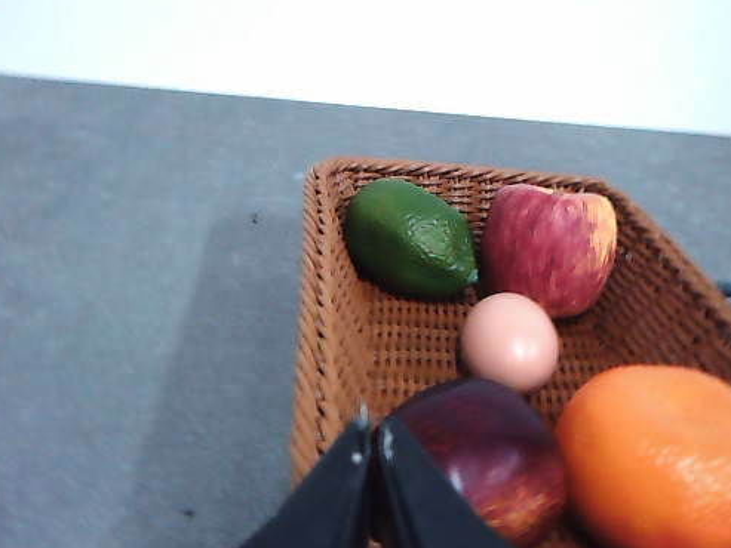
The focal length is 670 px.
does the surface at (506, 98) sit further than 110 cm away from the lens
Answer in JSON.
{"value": false}
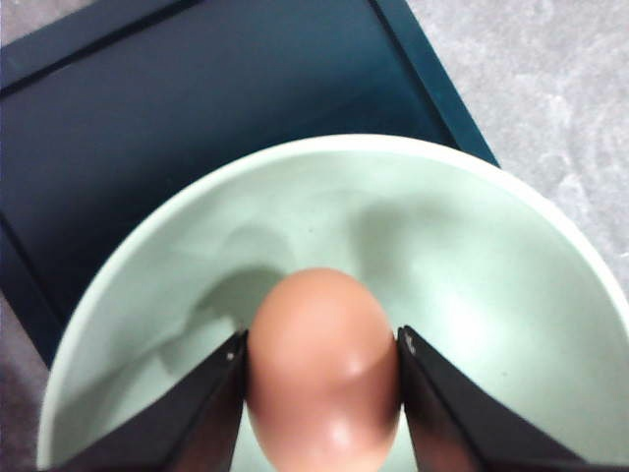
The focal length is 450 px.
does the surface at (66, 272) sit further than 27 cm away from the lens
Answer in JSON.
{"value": false}
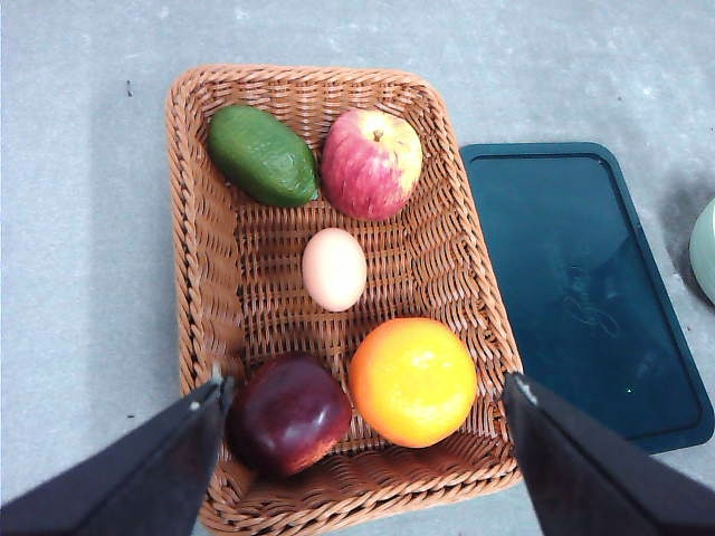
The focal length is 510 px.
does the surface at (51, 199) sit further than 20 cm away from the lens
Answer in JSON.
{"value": true}
